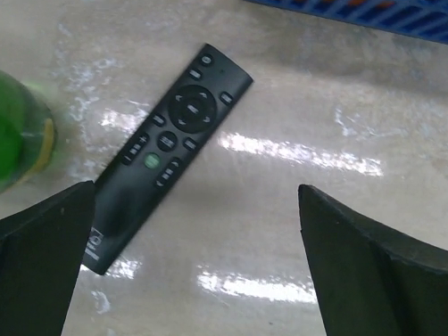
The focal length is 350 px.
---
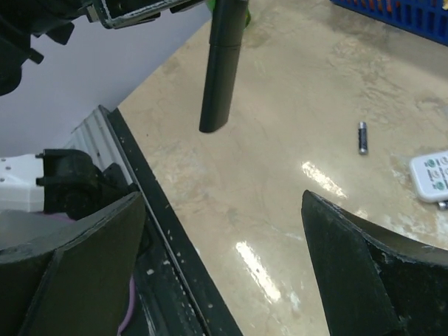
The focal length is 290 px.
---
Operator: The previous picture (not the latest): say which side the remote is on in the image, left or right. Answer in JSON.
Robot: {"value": "left"}
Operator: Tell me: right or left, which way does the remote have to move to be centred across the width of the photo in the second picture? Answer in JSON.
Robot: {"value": "left"}
